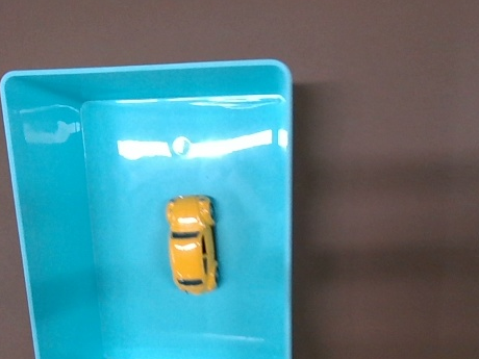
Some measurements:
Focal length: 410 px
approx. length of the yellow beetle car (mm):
104
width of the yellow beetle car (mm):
46
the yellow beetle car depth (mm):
407
